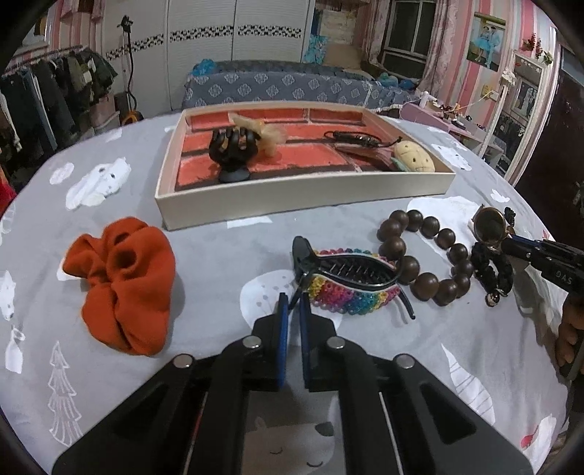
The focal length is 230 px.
**Give the depth of the cream tray at [303, 192] relative to the camera.**
Around 17.9 cm.

**How far away does the spot at pixel [148, 88] sit from the point where this was shot?**
Around 208.7 cm.

**From the camera, how far is the orange scrunchie at [122, 278]?**
Around 8.7 cm.

**How much is the distance from the cream tray at [303, 192] to the orange scrunchie at [122, 278]?**
Around 14.3 cm.

**Is distance camera to the spot at pixel [449, 82] smaller than 80 cm?**
No.

**From the camera, how far is the spot at pixel [353, 259]?**
Around 13.4 cm.

